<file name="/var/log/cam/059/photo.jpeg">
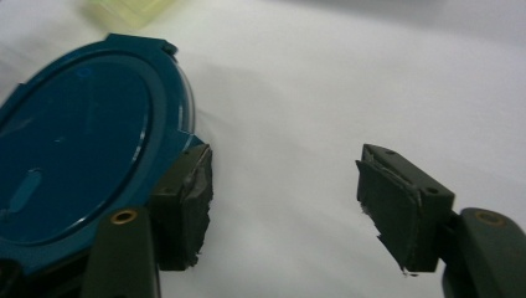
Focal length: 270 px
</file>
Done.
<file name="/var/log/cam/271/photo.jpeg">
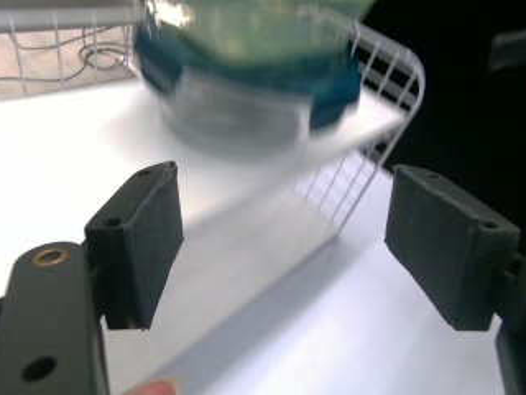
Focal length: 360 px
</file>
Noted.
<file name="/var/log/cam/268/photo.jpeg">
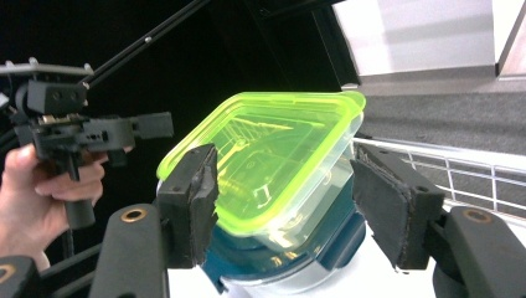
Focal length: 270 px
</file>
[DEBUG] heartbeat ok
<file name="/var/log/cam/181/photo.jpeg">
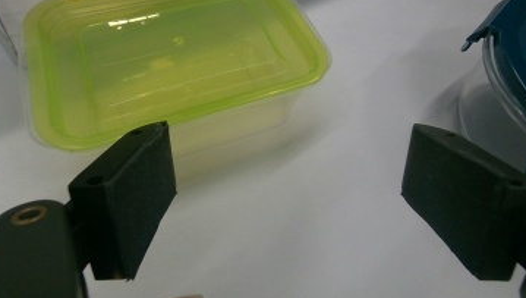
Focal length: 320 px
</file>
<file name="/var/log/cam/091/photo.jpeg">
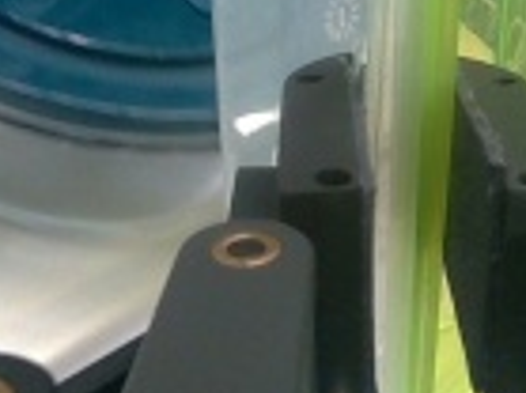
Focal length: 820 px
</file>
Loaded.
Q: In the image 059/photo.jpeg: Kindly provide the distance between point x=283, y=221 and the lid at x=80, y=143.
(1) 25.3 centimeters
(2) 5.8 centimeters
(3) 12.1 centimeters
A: 3
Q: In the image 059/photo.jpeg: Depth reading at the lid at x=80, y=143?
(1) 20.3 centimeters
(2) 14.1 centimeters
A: 2
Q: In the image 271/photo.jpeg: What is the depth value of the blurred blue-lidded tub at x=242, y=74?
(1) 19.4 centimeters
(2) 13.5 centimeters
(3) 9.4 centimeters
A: 1
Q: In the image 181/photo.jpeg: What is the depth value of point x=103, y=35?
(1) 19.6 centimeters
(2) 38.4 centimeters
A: 1
